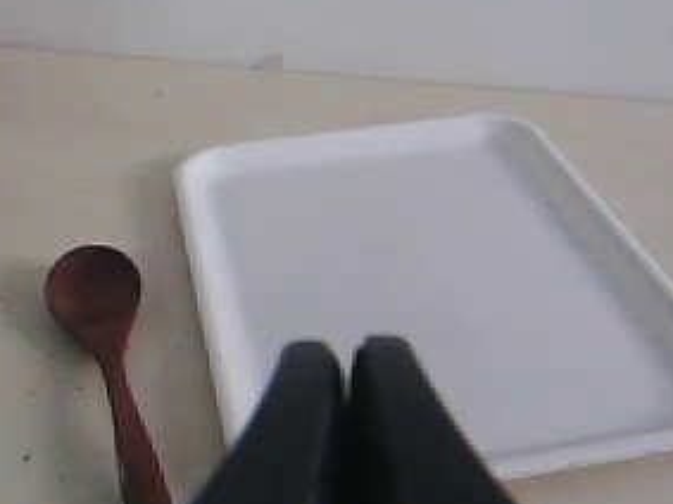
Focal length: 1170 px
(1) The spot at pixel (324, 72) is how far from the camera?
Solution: ~728 mm
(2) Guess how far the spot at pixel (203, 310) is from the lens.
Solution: ~505 mm
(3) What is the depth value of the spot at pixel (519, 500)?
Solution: ~418 mm
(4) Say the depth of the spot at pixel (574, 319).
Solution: ~507 mm
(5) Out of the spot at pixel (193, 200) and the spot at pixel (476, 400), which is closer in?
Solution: The spot at pixel (476, 400)
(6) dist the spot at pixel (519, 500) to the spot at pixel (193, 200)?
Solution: ~239 mm
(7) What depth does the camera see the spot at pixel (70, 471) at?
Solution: ~434 mm
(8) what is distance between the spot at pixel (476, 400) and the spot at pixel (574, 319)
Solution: ~71 mm
